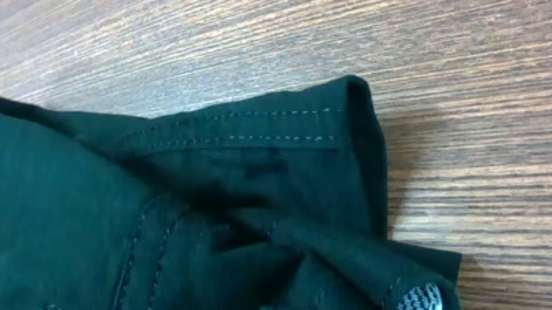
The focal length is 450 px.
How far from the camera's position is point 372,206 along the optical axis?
0.116m

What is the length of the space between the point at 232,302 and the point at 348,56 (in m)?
0.083

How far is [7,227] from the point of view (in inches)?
6.64

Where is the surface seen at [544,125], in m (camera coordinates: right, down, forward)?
(0.064, -0.007, 0.105)

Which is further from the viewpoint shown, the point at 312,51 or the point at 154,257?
the point at 312,51

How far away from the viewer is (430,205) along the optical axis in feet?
0.371

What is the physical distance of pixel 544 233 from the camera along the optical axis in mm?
97

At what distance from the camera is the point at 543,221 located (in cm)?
9.8

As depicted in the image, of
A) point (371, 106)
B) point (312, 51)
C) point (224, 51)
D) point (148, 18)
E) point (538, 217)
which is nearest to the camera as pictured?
point (538, 217)

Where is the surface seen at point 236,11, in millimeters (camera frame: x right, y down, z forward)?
(-16, -58, 183)

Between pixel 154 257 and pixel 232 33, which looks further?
pixel 232 33

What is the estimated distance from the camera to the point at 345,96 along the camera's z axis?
0.384 ft

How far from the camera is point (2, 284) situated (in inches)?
6.57

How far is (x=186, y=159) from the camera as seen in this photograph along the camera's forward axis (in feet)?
0.477

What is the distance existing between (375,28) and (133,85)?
11.5 cm

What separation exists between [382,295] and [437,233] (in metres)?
0.023

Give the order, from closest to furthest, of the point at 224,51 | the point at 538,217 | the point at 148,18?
the point at 538,217
the point at 224,51
the point at 148,18

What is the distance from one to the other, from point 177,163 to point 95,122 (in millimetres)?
60

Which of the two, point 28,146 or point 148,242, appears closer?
point 148,242

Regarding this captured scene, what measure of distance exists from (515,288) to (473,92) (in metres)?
0.051

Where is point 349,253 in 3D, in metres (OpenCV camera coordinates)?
(0.018, 0.024, 0.107)

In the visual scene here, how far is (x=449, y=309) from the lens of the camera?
3.67 inches

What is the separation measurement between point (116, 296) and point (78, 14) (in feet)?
0.617
